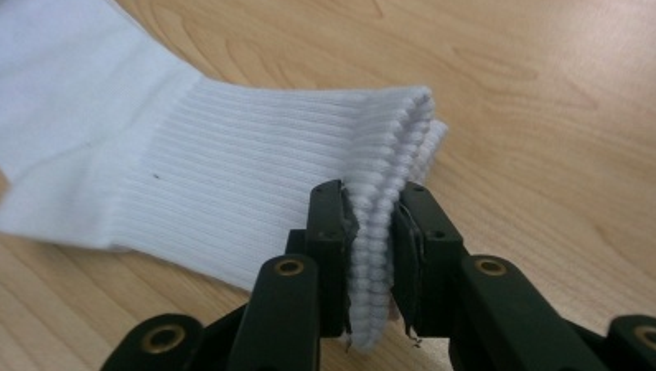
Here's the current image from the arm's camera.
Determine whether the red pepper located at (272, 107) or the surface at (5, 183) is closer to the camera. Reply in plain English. I'd need a view that shows the red pepper, and this one doesn't.
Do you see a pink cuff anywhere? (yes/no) no
Which one's further back, the surface at (299, 324) or the surface at (566, 50)? Reply in plain English. The surface at (566, 50) is the farther one.
Need depth of the surface at (576, 319) from the camera. Answer in cm. Reply in plain English. Depth: 11.0 cm.
Point to a cuff, then give the depth in cm. (259, 197), 11.8 cm
